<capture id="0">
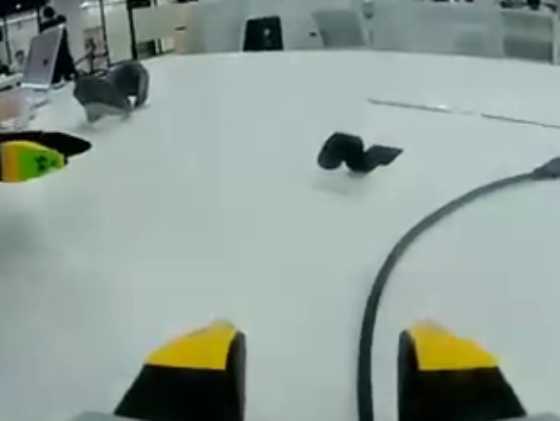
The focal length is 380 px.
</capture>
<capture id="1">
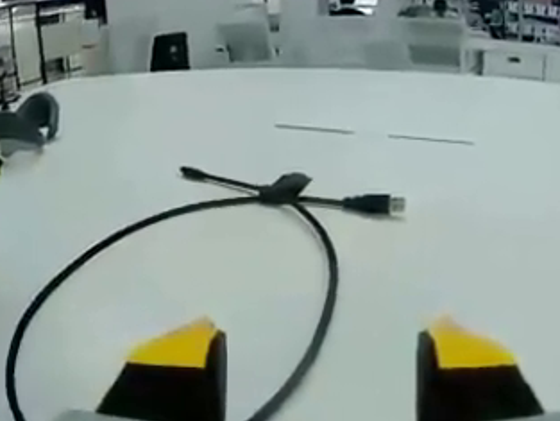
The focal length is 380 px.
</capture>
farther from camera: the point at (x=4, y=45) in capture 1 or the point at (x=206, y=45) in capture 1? The farther one is the point at (x=4, y=45) in capture 1.
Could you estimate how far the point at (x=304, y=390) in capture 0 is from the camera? About 14.6 centimetres.
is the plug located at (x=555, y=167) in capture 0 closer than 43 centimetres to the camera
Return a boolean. true
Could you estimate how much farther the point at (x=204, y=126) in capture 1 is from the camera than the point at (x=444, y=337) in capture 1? 50.9 centimetres.
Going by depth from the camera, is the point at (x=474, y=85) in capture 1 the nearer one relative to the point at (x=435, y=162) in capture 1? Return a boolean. false
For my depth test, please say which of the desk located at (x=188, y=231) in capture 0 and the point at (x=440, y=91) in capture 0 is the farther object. I'd go with the point at (x=440, y=91) in capture 0.
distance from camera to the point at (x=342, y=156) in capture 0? It's 30.3 centimetres away.
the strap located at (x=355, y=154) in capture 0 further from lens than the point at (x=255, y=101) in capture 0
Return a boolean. false
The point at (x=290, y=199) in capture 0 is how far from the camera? I'd say 29.7 centimetres.
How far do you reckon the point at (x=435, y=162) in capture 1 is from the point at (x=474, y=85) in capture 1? ~54.5 centimetres
